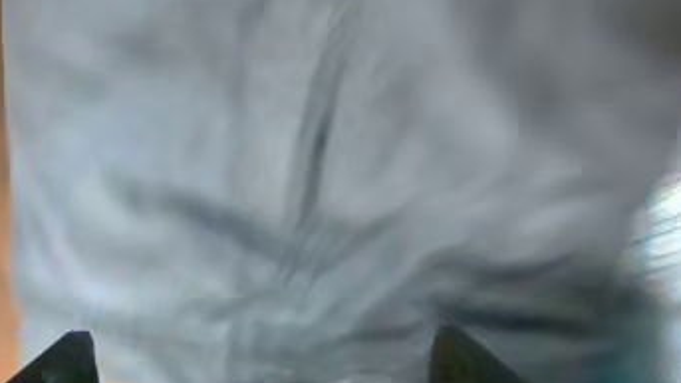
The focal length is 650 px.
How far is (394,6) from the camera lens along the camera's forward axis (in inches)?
9.37

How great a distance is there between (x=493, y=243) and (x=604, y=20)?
8.2cm

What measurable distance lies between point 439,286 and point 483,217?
3.0 cm

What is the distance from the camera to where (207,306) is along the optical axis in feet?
0.90

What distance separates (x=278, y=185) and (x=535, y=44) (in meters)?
0.11

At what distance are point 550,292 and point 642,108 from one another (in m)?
0.07

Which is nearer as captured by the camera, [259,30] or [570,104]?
[570,104]

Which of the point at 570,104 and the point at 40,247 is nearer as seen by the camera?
the point at 570,104

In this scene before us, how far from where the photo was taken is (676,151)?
213 mm

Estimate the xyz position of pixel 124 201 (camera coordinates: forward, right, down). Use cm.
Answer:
(28.6, -9.9, 0.5)

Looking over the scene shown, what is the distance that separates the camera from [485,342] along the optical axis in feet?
0.78

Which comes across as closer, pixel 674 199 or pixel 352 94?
pixel 674 199

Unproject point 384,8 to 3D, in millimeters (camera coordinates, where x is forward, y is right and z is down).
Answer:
(239, 16, -68)

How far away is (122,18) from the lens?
0.913 ft

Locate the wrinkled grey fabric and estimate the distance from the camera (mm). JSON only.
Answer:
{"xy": [346, 88], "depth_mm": 247}

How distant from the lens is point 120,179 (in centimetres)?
28.6

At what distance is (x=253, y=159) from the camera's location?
0.26m

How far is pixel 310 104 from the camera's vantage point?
9.92 inches
